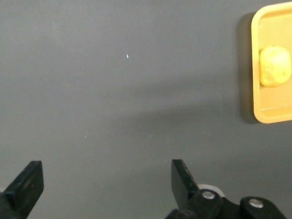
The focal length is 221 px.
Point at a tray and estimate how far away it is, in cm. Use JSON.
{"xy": [274, 113], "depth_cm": 51.9}
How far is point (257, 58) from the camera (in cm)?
48.0
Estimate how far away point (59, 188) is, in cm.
57.6
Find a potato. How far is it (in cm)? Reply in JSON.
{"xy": [275, 65], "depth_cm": 46.3}
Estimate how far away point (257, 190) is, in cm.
58.4
